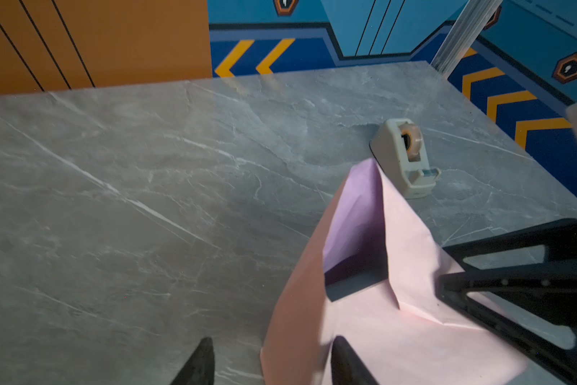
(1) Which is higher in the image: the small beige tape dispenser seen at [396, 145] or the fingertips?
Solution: the small beige tape dispenser seen at [396, 145]
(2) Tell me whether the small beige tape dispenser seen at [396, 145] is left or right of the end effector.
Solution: right
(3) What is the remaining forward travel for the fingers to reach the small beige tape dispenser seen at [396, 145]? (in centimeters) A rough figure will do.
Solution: approx. 30 cm
